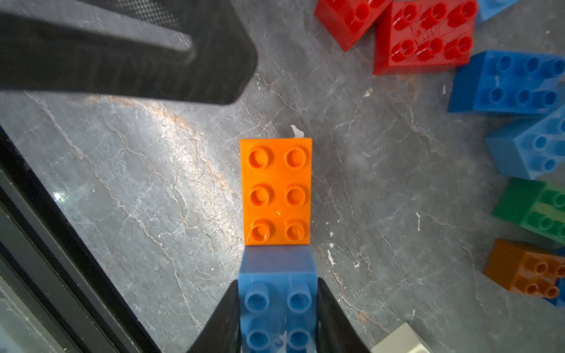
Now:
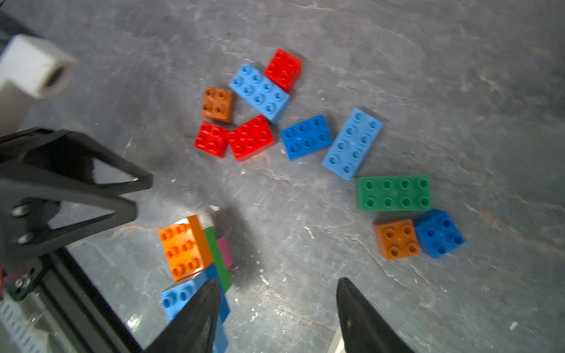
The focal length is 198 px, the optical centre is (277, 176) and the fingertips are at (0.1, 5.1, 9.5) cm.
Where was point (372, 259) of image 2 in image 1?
[470, 276]
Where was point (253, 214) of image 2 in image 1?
[354, 167]
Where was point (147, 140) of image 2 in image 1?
out of view
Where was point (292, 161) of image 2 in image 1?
[449, 112]
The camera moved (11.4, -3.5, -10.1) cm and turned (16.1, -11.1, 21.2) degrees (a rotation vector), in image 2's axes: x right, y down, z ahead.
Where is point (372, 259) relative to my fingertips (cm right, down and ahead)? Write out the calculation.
Match in image 1: (470, 276)
Lens distortion: small
Without the rotation = (470, 276) rotated by (-16.1, 11.1, -21.2) degrees = (666, 271)
Disparity in x = 666 - 372 = 294 px
Pixels from centre = 666 - 277 = 389 px
Depth = (focal length * move right - pixels from centre * move ahead) / disparity = (198 * 11.4 - 389 * (-10.1)) / 294 = (2257.2 - (-3928.9)) / 294 = 6186.1 / 294 = 21.0 cm
Right of the camera ≈ 10.1 cm
Down from the camera ≈ 8.3 cm
From the fingertips = (right, down, depth) - fingertips = (10.1, 8.3, 21.0) - (0.1, 5.1, 9.5) = (10.0, 3.2, 11.5) cm
Between the fingers? no
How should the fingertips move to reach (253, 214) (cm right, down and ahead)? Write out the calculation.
Match in image 1: (354, 167)
Lens distortion: small
Without the rotation = (354, 167) rotated by (-16.1, 11.1, -21.2) degrees = (403, 186)
Disparity in x = 403 - 253 = 150 px
Pixels from centre = 403 - 277 = 126 px
Depth = (focal length * move right - pixels from centre * move ahead) / disparity = (198 * 11.4 - 126 * (-10.1)) / 150 = (2257.2 - (-1272.6)) / 150 = 3529.8 / 150 = 23.5 cm
Right of the camera ≈ -2.8 cm
Down from the camera ≈ 4.2 cm
From the fingertips = (right, down, depth) - fingertips = (-2.8, 4.2, 23.5) - (0.1, 5.1, 9.5) = (-2.9, -0.9, 14.0) cm
Between the fingers? no
